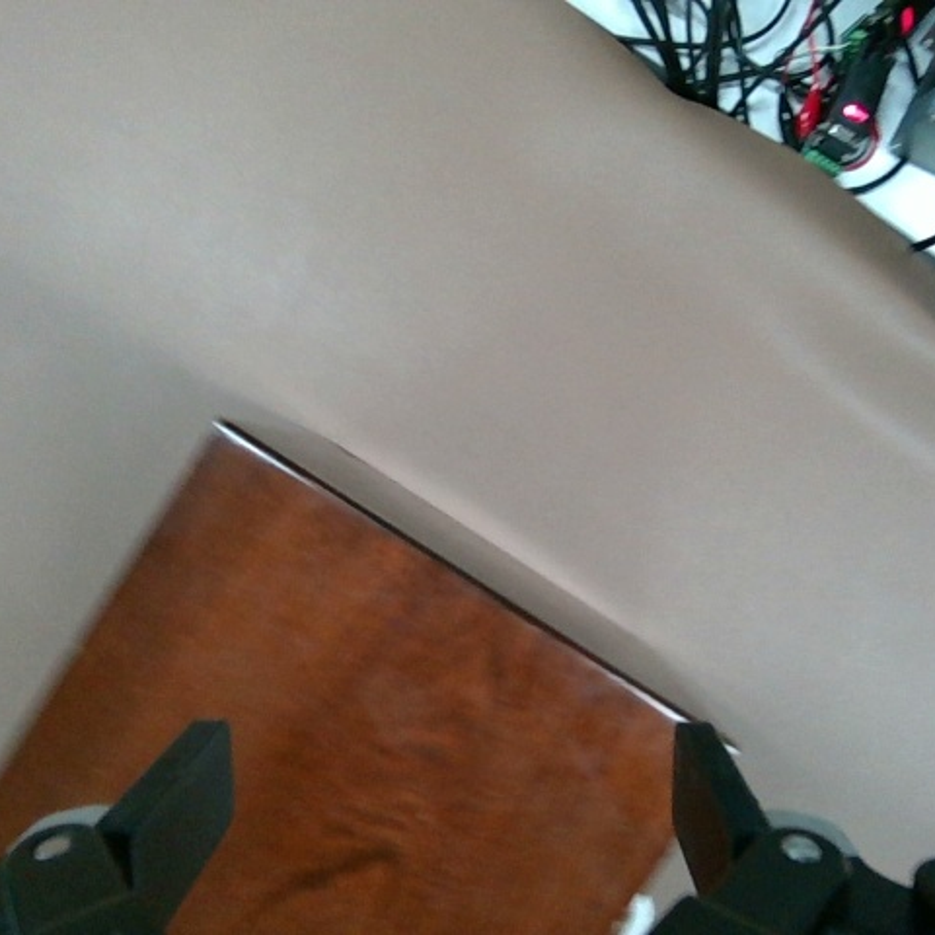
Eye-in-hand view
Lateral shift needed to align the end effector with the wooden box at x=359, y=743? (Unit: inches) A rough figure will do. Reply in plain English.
The lateral shift required before the jaws line up with the wooden box at x=359, y=743 is 2 inches left.
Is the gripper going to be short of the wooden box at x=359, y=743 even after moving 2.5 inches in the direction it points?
yes
